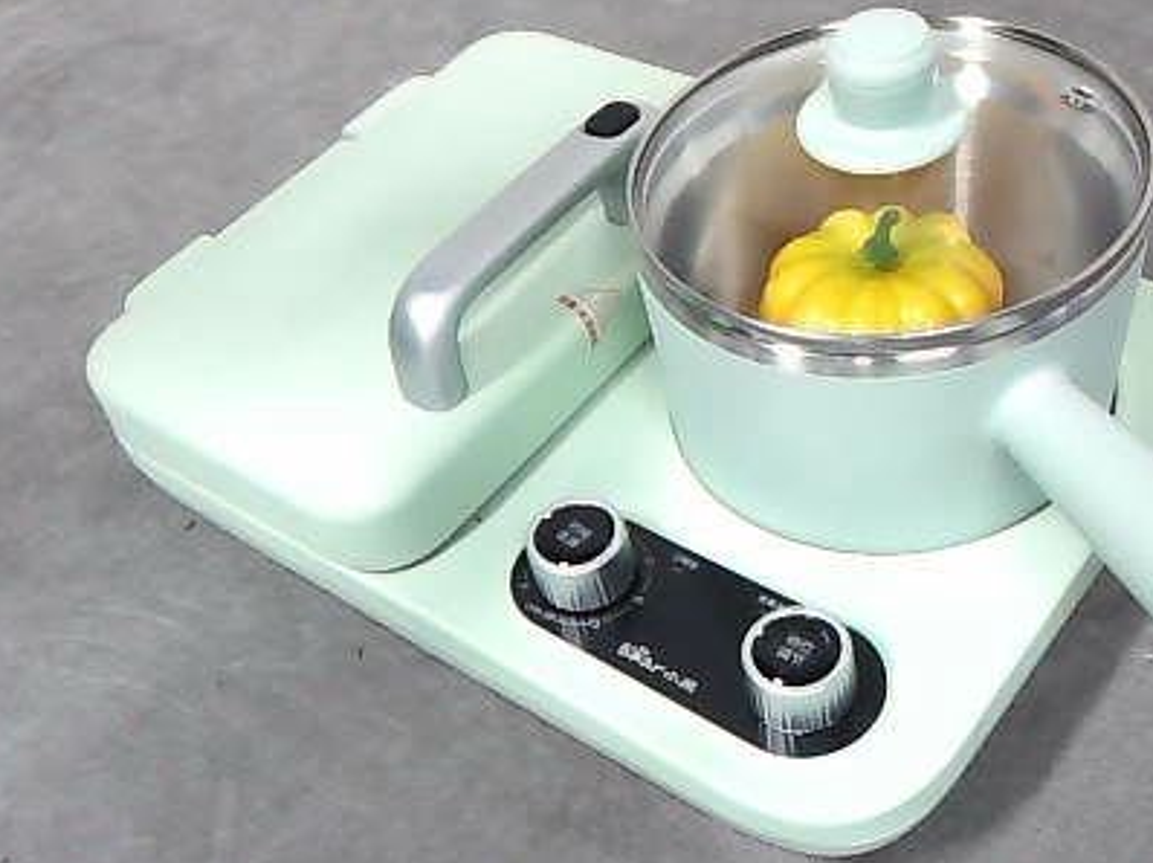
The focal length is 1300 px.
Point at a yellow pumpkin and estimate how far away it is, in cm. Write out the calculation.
Pixel: (887, 270)
Endpoints: (772, 269), (998, 269)
Size in pixels = 998 − 772 = 226 px
Real size ≈ 7.3 cm
Depth = focal length × real size ÷ size in pixels = 1300 × 7.3 ÷ 226 = 42.0 cm
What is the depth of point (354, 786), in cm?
45.5
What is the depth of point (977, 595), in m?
0.406
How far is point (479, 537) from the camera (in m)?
0.441
